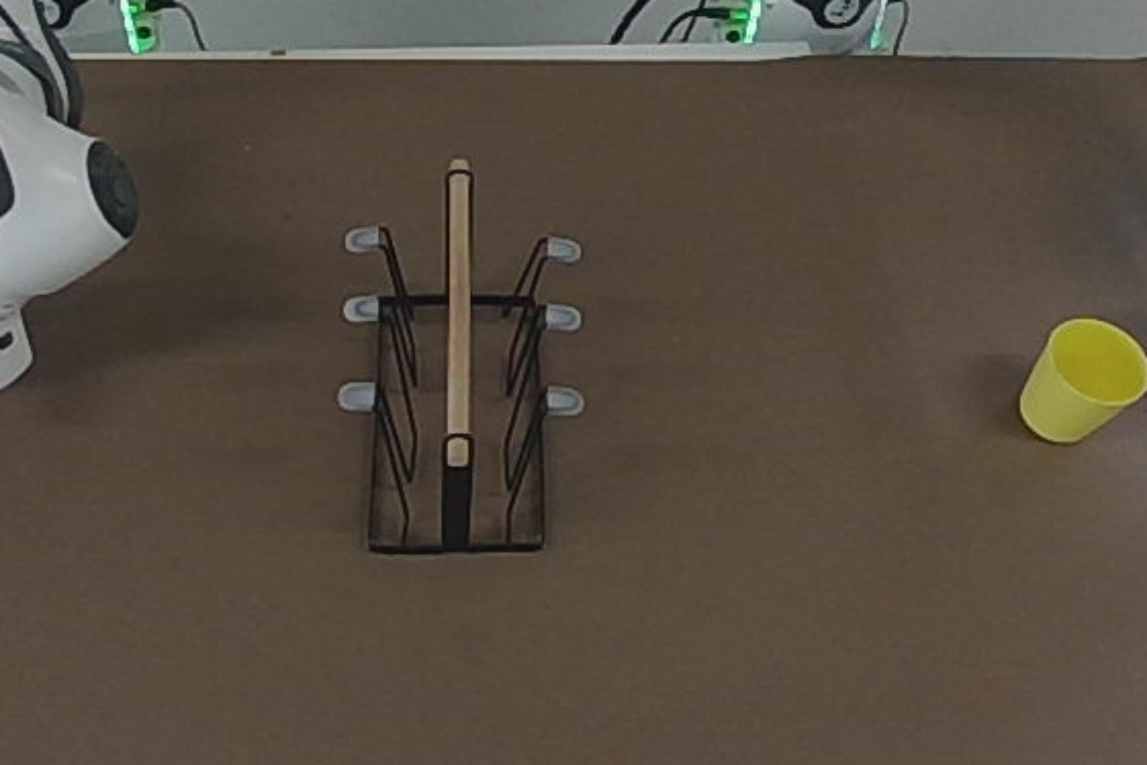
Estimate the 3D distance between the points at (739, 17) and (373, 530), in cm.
78.3
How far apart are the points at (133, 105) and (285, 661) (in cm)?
57.4
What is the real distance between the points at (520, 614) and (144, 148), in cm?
56.2
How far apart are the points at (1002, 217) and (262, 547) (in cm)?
72.0
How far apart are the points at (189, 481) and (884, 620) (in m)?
0.53
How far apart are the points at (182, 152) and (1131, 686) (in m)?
0.89
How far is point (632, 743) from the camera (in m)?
0.86
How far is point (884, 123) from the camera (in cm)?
120.3
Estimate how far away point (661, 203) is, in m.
1.14
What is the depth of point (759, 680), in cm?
89.1
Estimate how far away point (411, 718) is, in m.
0.87
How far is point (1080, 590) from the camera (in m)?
0.93
